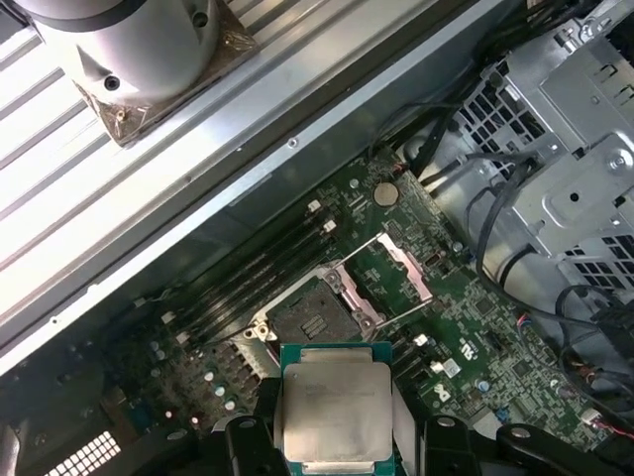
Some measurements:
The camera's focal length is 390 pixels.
the cpu cover @ (405, 266) observed depth: 0.32 meters
range to point (131, 50): 0.29 meters
point (483, 382) camera distance: 0.31 meters
